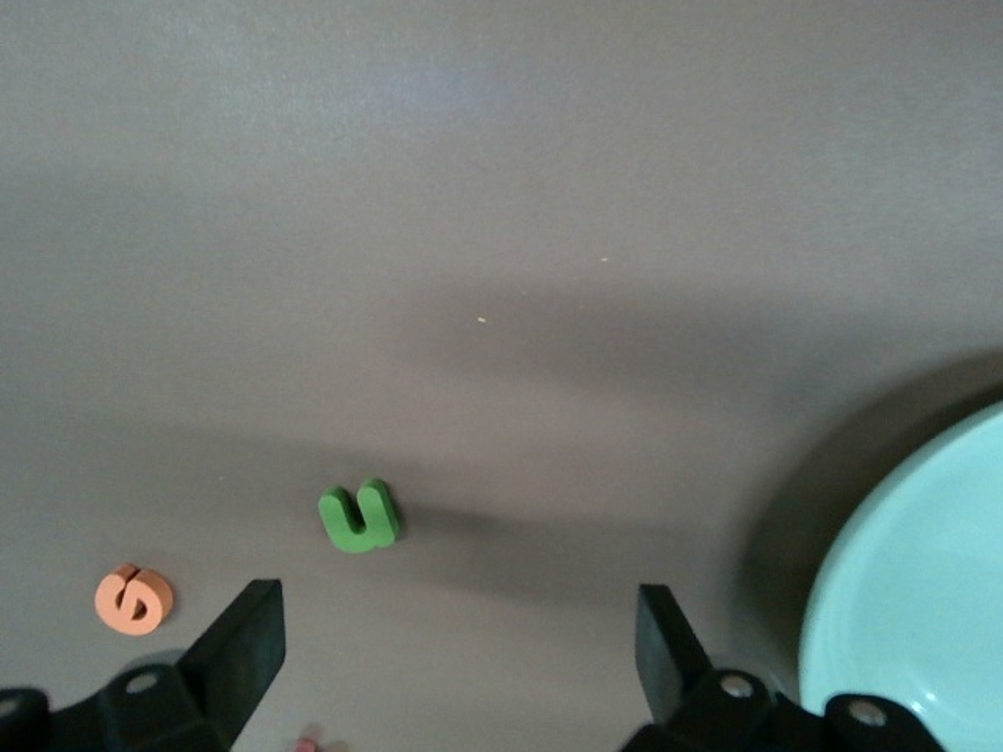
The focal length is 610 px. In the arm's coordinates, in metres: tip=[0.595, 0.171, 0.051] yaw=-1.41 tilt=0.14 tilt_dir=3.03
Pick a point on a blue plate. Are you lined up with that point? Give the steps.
Blue plate: pixel (903, 619)
Going straight down, the gripper lands at: (479, 506)
Gap right in the image ~ 0.155 m
Gap up in the image ~ -0.042 m
Image right, in the arm's axes = (cos(yaw), sin(yaw)) = (cos(-1.41), sin(-1.41)) = (0.160, -0.987)
Image up, in the arm's axes = (-sin(yaw), cos(yaw)) = (0.987, 0.160)
Move = gap right * image right + gap up * image up = 0.155 * (0.160, -0.987) + (-0.042) * (0.987, 0.160) = (-0.017, -0.160) m
New position = tip + move = (0.595, 0.171) + (-0.017, -0.160) = (0.578, 0.011) m
Distance to move = sqrt((-0.017)**2 + (-0.160)**2) = 0.161 m
Lined up (within 0.02 m)? 0.161 >= 0.02, so no
